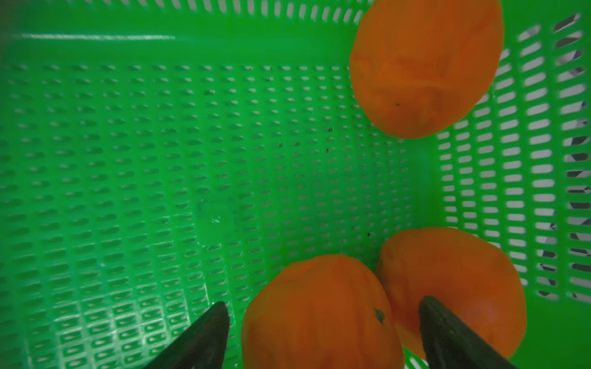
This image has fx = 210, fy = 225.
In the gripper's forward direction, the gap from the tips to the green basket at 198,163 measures 0.05 metres.
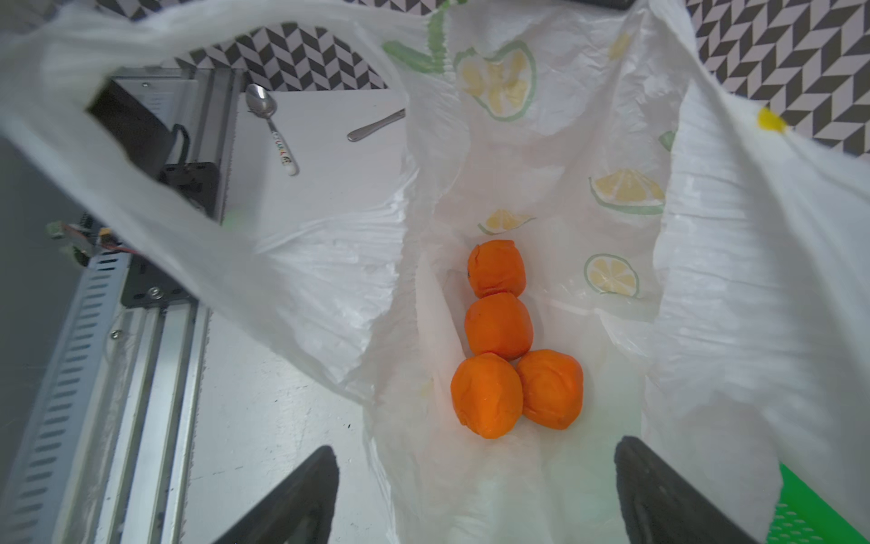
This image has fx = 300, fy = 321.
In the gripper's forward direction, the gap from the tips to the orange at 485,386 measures 0.15 metres.
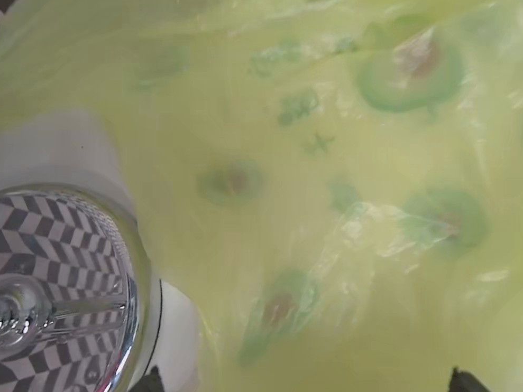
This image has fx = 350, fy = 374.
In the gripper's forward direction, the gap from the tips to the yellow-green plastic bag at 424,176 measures 0.14 metres.
